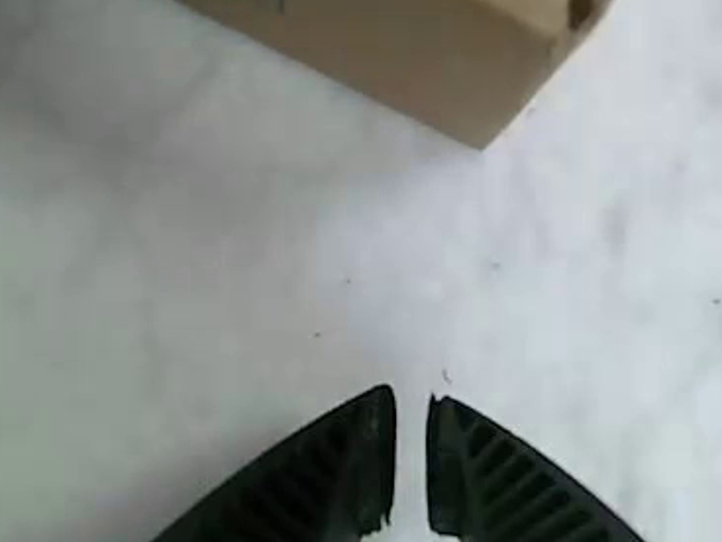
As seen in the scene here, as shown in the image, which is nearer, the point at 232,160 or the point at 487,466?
the point at 487,466

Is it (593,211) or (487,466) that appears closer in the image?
(487,466)

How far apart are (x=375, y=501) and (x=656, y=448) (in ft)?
0.21

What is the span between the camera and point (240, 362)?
16.6 cm

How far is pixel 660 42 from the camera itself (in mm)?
177

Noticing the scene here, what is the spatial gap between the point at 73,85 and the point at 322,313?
0.06 m

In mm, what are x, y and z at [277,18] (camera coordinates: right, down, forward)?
(-13, -40, 149)

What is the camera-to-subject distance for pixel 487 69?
122 millimetres

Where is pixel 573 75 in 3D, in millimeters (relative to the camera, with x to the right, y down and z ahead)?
(42, -39, 176)

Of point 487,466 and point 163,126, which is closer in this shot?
point 487,466

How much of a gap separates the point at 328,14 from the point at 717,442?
0.11 metres

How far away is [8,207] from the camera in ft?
0.56

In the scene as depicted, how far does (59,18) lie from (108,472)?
8.5 cm

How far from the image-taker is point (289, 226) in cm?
17.1

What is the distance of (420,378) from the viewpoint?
6.55 inches

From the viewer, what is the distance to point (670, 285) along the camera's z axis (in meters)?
0.17

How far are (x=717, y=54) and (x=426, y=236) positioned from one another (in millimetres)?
70

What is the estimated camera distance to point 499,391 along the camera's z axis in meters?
0.17

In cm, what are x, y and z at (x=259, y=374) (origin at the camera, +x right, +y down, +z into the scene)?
(-1.9, 1.9, 16.6)

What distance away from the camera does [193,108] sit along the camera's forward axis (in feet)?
0.57

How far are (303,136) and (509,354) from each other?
0.06 metres
